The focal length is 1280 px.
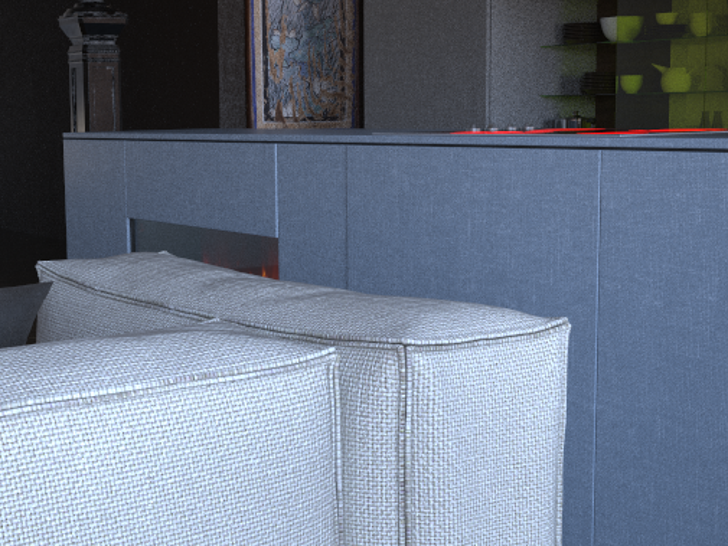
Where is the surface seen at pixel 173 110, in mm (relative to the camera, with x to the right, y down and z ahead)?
(-1145, -982, 7629)

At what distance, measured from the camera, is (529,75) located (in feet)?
20.3

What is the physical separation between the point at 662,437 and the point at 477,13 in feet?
13.0

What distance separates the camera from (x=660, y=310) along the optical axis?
2357 millimetres

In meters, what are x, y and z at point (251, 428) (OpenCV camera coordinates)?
(-0.12, 0.16, 1.31)

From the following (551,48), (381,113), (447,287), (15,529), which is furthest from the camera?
(381,113)

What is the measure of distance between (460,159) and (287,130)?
132cm

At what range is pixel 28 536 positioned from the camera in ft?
3.77

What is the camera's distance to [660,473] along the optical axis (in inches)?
94.0

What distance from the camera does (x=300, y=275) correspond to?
328cm

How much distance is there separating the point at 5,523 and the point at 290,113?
640cm

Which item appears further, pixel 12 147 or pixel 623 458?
pixel 12 147

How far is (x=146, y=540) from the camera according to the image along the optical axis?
4.01ft

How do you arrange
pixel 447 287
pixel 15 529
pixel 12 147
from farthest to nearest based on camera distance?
pixel 12 147
pixel 447 287
pixel 15 529

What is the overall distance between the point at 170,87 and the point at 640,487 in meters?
5.67

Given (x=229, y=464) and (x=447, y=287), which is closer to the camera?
(x=229, y=464)

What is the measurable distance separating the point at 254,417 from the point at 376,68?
5511 millimetres

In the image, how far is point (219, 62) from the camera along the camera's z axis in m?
7.17

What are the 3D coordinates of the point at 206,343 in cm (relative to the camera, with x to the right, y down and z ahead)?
(-17, 8, 136)

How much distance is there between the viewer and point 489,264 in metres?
2.70

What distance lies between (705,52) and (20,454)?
15.7ft

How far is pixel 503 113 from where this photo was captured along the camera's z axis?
6.12 m
